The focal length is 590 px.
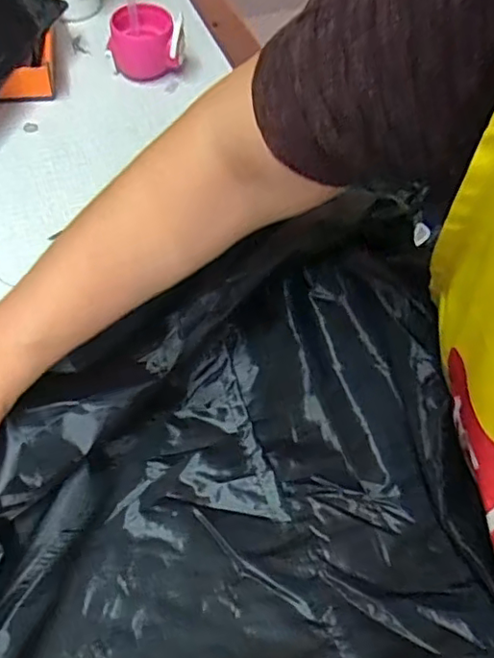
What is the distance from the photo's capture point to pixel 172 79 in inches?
27.33

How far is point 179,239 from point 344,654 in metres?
0.272

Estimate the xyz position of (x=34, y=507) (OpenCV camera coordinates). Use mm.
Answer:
(-141, 118, 362)

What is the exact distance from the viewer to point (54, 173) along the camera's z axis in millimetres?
590

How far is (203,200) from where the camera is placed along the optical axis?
0.354 m

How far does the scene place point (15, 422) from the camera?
0.351m

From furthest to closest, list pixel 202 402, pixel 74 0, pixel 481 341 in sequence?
1. pixel 74 0
2. pixel 202 402
3. pixel 481 341

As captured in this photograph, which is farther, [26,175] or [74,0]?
[74,0]

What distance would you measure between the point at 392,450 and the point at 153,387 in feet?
0.576

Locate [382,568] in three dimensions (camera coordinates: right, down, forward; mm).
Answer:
(89, 159, 384)

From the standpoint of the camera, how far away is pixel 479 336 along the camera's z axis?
274 mm

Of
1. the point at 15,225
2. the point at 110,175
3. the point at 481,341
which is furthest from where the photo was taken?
the point at 110,175

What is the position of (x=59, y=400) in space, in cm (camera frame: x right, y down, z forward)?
(-12.1, 4.7, 36.4)

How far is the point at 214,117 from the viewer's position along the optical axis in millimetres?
347

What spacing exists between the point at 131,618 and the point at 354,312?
270mm

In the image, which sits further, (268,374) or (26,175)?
(26,175)

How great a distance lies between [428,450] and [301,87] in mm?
236

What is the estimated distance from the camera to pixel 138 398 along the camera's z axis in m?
0.376

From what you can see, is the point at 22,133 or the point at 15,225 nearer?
the point at 15,225

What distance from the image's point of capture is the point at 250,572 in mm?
371

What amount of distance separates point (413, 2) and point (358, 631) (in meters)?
0.328

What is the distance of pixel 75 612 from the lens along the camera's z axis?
0.341m

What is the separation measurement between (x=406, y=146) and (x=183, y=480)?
24.7 cm
